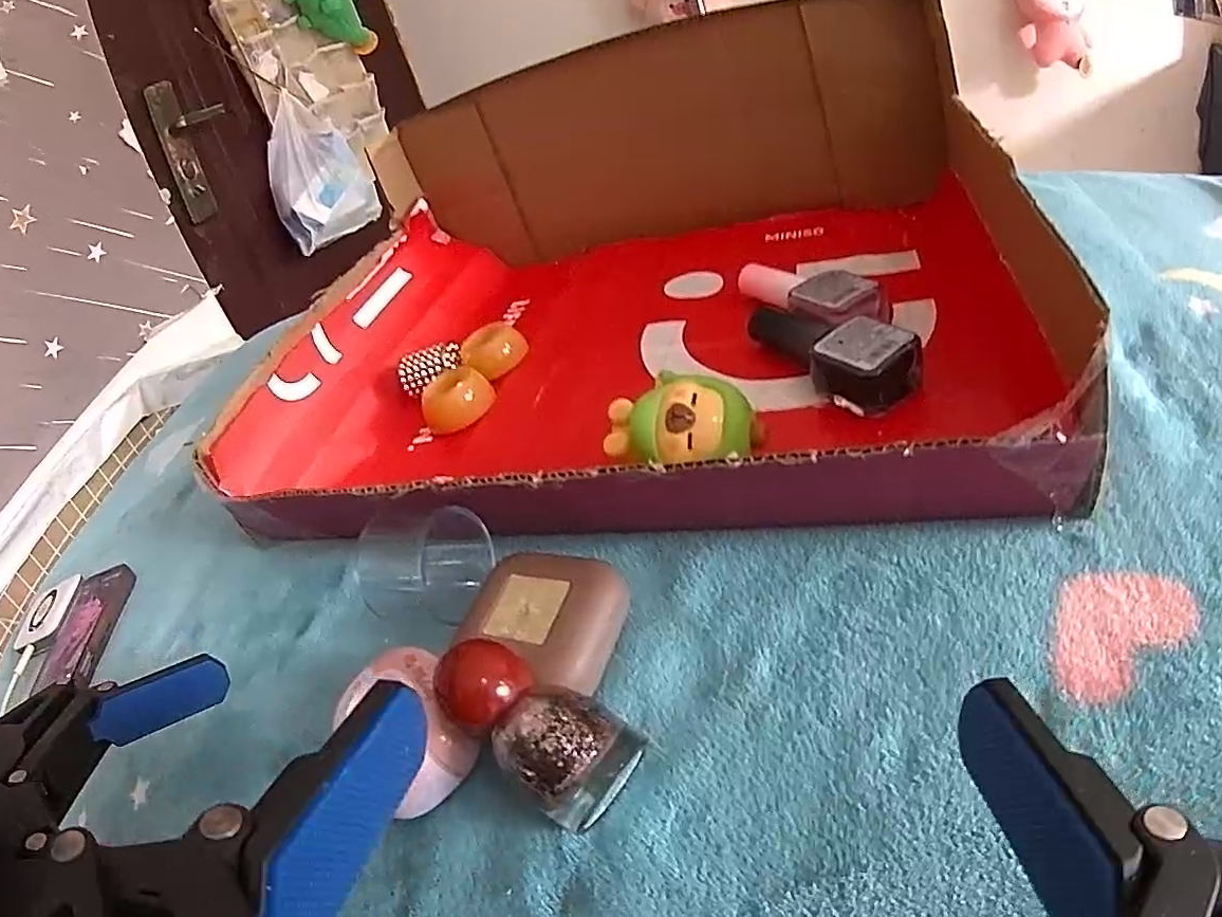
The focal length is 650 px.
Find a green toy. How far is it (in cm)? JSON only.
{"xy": [690, 417], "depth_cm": 20.0}
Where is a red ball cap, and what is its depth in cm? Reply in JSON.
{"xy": [479, 674], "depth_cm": 15.0}
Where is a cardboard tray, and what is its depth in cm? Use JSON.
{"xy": [603, 191], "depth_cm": 38.3}
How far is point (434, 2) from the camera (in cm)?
107.2
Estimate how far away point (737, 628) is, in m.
0.182
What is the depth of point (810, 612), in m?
0.180
